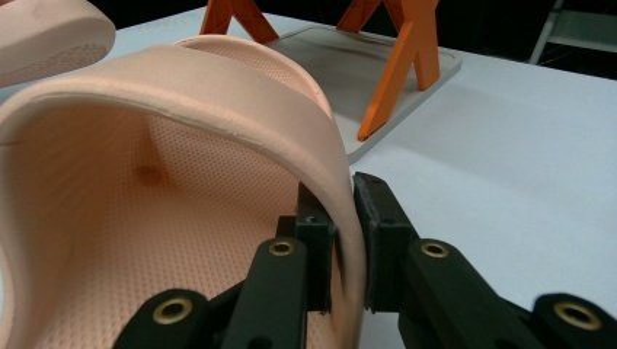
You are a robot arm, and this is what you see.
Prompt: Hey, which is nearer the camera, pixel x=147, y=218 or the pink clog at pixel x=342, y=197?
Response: The pink clog at pixel x=342, y=197

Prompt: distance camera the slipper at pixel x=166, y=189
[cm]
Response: 16.8 centimetres

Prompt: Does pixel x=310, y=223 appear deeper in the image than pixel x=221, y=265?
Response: No

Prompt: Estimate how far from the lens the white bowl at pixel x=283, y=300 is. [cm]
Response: White bowl not visible

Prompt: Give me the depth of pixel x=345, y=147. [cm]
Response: 25.4 centimetres

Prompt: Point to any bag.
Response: Not visible

